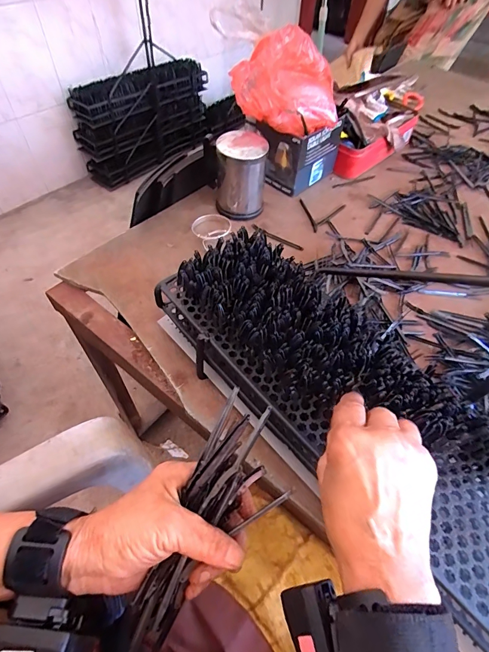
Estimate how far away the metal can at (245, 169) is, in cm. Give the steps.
Opposite edges: (242, 128), (242, 220)
True span ≈ 15.5 cm
Span in pixels = 220 − 128 = 92 px
Focal length ≈ 360 px
Distance from the camera = focal length × true span ÷ span in pixels = 360 × 15.5 ÷ 92 = 60.7 cm
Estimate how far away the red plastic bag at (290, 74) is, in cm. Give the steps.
Opposite edges: (294, 24), (294, 136)
True span ≈ 18.0 cm
Span in pixels = 136 − 24 = 112 px
Distance from the camera = focal length × true span ÷ span in pixels = 360 × 18.0 ÷ 112 = 57.9 cm
